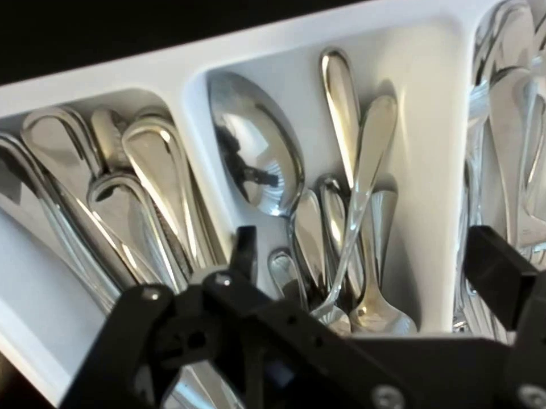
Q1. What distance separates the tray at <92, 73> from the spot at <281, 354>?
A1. roughly 11.1 centimetres

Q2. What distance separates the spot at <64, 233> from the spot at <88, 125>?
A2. roughly 5.1 centimetres

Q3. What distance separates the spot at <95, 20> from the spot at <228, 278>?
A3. roughly 10.9 centimetres

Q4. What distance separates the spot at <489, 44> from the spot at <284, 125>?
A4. roughly 9.3 centimetres

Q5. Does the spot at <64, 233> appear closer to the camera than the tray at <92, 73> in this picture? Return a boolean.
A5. false

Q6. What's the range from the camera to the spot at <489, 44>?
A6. The camera is 17.3 centimetres from the spot at <489, 44>.

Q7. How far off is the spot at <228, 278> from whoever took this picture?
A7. I'd say 11.9 centimetres.

